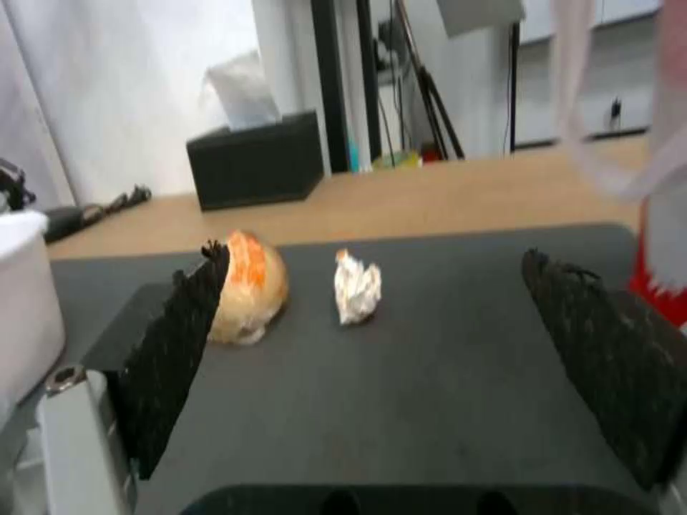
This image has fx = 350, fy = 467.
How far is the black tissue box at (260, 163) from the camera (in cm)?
60.5
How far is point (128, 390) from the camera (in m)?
0.072
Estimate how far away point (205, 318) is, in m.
0.107
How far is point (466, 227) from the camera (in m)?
0.400
